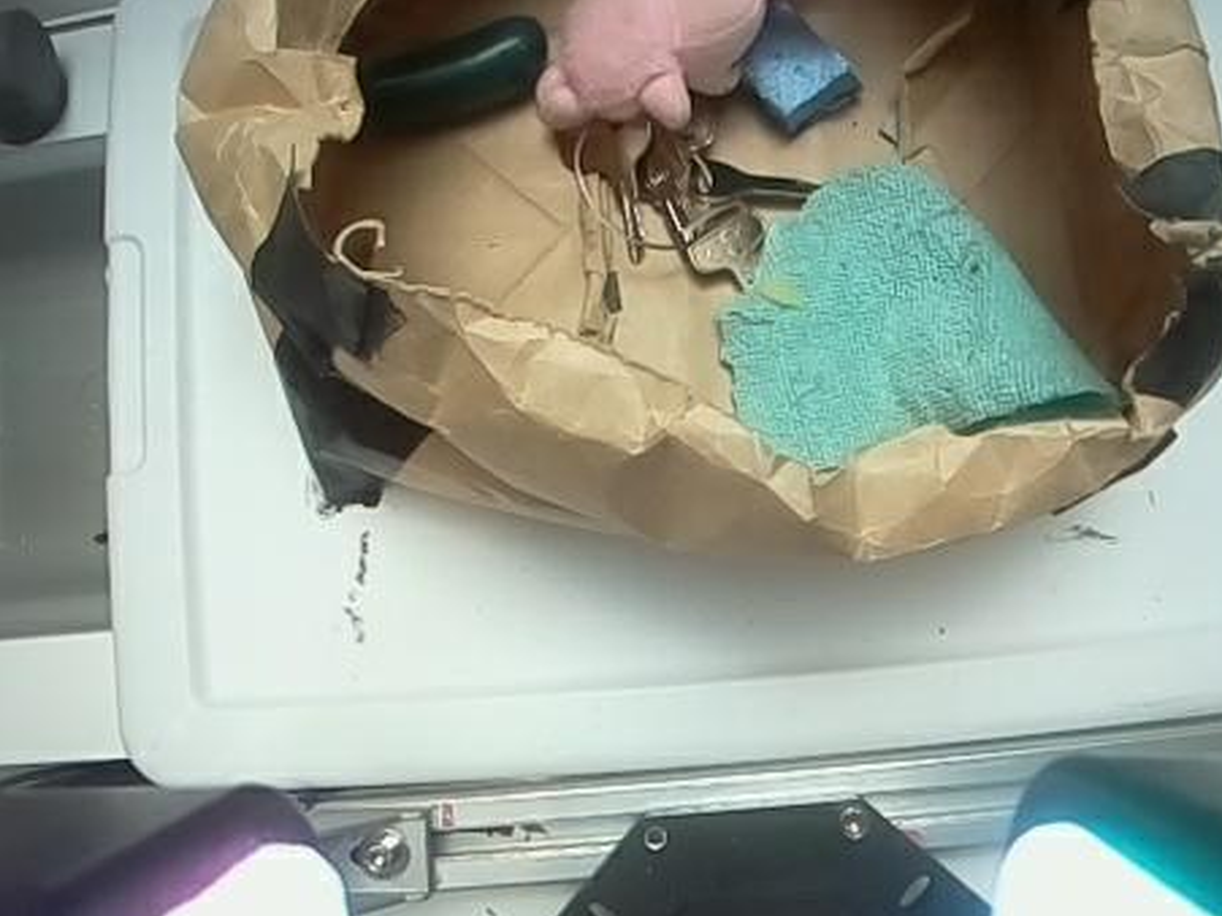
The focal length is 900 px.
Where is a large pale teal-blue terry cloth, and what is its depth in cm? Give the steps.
Location: (906, 310)
Edges: (722, 345), (1027, 282)
Size in pixels = √((1027 − 722)² + (345 − 282)²) = 311 px
Real size ≈ 9.5 cm
Depth = focal length × real size ÷ size in pixels = 900 × 9.5 ÷ 311 = 27.5 cm
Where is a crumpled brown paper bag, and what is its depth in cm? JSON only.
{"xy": [608, 415], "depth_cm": 19.2}
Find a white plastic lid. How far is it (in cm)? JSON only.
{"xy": [638, 646], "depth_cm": 28.9}
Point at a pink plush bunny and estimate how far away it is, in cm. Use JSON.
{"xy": [676, 28], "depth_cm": 25.9}
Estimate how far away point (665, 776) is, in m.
0.287
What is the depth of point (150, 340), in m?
0.298
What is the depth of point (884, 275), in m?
0.286
